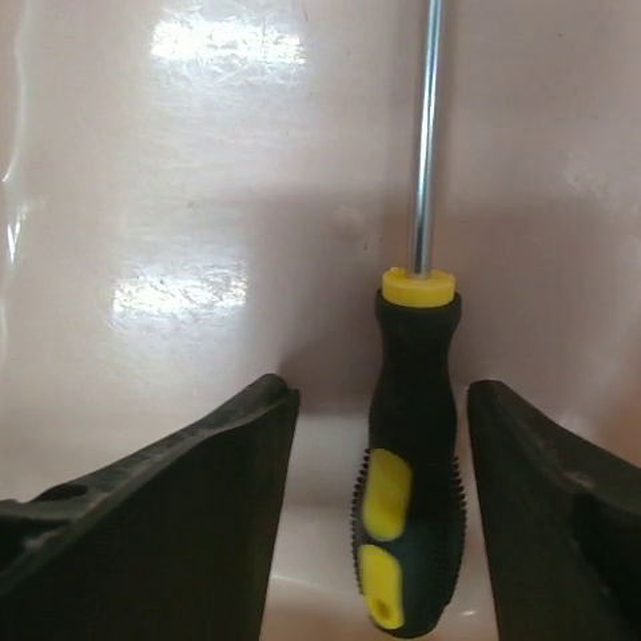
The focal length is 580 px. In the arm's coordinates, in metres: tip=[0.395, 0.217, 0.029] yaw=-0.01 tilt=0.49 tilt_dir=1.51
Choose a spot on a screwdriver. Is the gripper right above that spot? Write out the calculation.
Screwdriver: at (409, 504)
Spot straight below the gripper: (381, 388)
Gap right in the image ≈ 0.006 m
Gap up in the image ≈ -0.020 m
Image right, in the arm's axes = (cos(yaw), sin(yaw)) = (cos(-0.01), sin(-0.01)) = (1.000, -0.010)
Image up, in the arm's axes = (-sin(yaw), cos(yaw)) = (0.010, 1.000)
Move = gap right × image right + gap up × image up = 0.006 × (1.000, -0.010) + (-0.020) × (0.010, 1.000) = (0.006, -0.020) m
New position = tip + move = (0.395, 0.217) + (0.006, -0.020) = (0.401, 0.197) m
Distance to move = √(0.006² + (-0.020)²) = 0.021 m
Lined up (within 0.02 m)? 0.021 ≥ 0.02, so no
